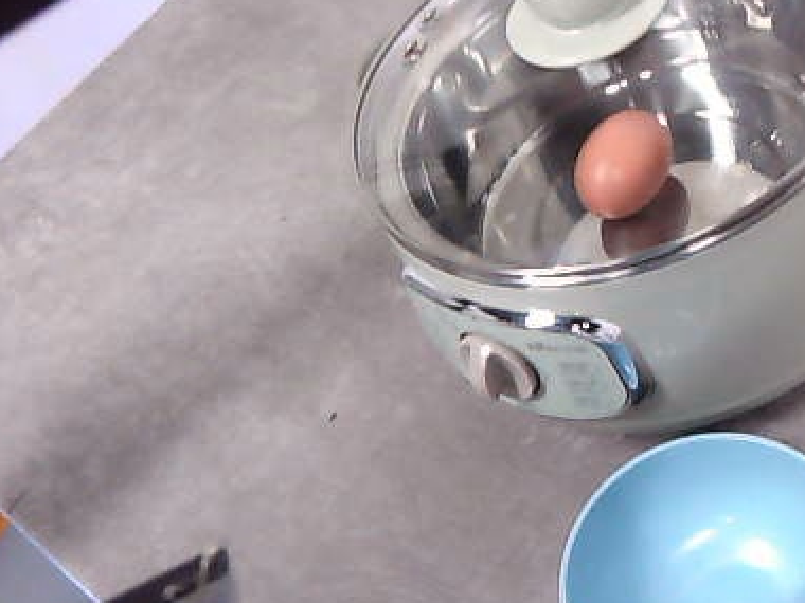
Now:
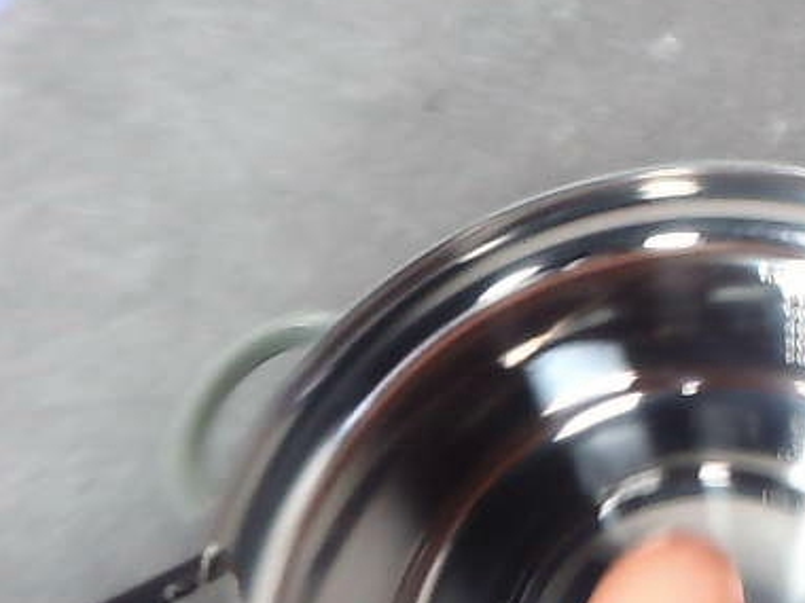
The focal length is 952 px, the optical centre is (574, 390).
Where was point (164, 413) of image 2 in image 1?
[328, 177]
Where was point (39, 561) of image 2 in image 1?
[254, 262]
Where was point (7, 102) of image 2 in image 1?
[210, 26]
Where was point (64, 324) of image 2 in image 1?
[260, 141]
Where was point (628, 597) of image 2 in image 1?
[601, 141]
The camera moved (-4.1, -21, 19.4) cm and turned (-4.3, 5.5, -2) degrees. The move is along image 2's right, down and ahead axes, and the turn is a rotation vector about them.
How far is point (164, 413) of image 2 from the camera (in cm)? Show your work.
In image 1: (328, 177)
Lens distortion: small
With the camera's turn undone = (328, 177) rotated by (4.3, -5.5, 2) degrees = (231, 82)
Parallax in y = 82 − 413 = -331 px
Pixels from centre = 82 − 390 = -308 px
Depth = (focal length × move down − pixels from centre × move ahead) / parallax = (952 × (-21) − (-308) × 19.4) / (-331) = (-19992 − (-5975.2)) / (-331) = -14016.8 / (-331) = 42.3 cm
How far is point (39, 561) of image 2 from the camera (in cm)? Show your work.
In image 1: (254, 262)
Lens distortion: small
With the camera's turn undone = (254, 262) rotated by (4.3, -5.5, 2) degrees = (150, 169)
Parallax in y = 169 − 561 = -392 px
Pixels from centre = 169 − 390 = -221 px
Depth = (focal length × move down − pixels from centre × move ahead) / parallax = (952 × (-21) − (-221) × 19.4) / (-392) = (-19992 − (-4287.4)) / (-392) = -15704.6 / (-392) = 40.1 cm
